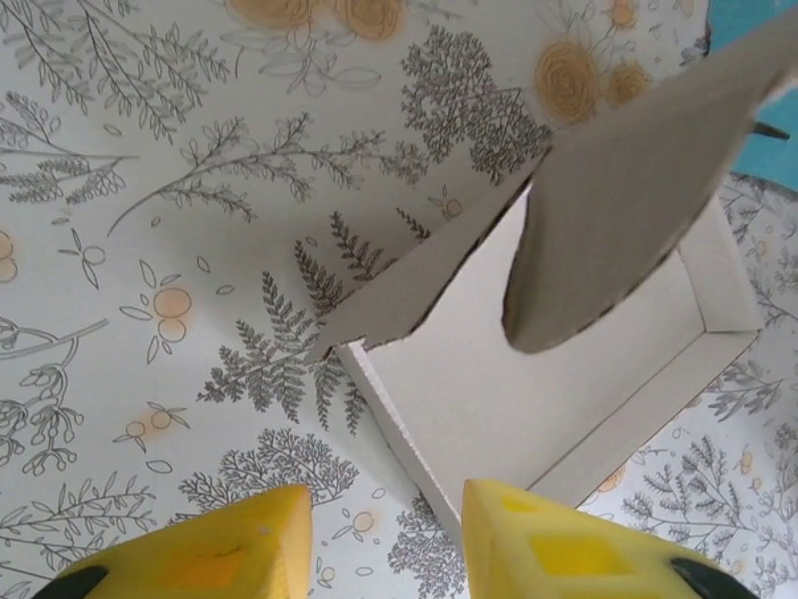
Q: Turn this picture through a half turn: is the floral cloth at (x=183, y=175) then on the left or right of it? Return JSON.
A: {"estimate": "right"}
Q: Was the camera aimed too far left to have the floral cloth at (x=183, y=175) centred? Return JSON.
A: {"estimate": "no"}
